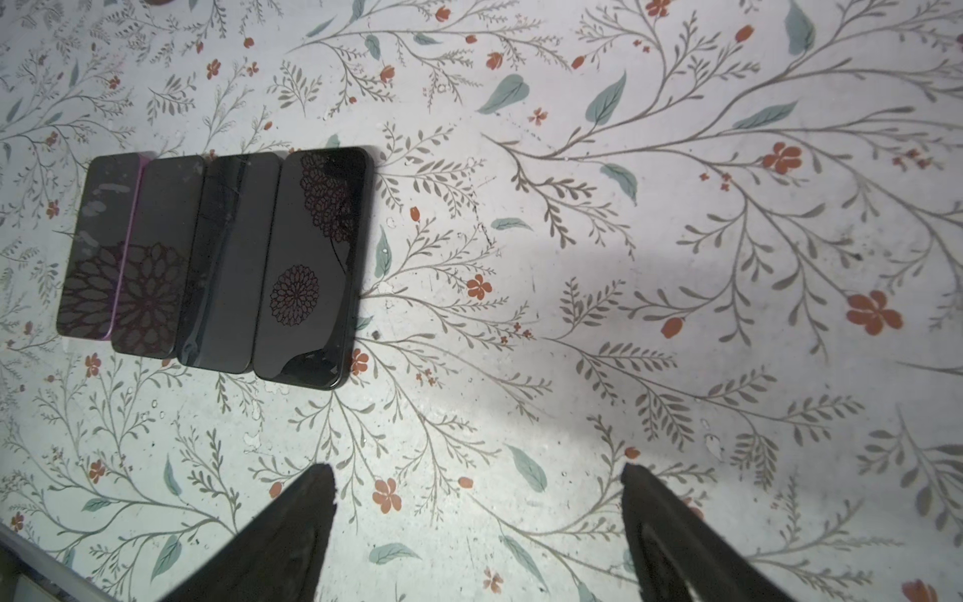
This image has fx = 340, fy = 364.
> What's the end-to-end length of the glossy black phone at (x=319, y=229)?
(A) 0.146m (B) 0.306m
(A) 0.146m
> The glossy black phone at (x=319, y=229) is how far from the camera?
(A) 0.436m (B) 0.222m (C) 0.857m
(B) 0.222m
